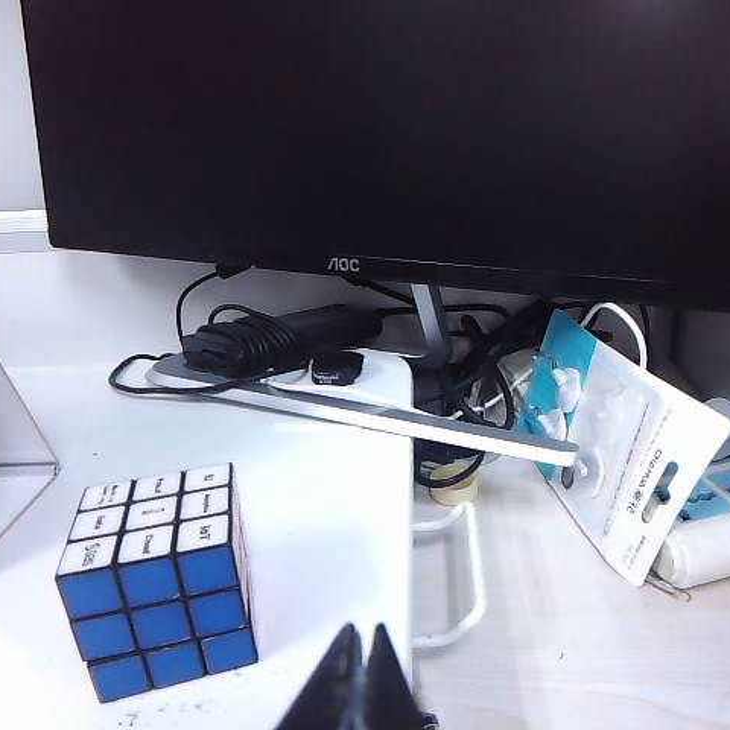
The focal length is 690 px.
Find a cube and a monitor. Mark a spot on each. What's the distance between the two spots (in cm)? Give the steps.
Cube: at (160, 577), depth ≈ 24.1 cm
Monitor: at (438, 137), depth ≈ 41.8 cm
Gap in the image plane ≈ 23.2 cm
Depth gap = 41.8 - 24.1 = 17.7 cm
Total distance = √(gap in the image plane² + depth gap²) = √(23.2² + 17.7²) = 29.2 cm
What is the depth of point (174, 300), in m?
0.620
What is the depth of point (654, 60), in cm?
35.9
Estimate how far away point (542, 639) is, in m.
0.340
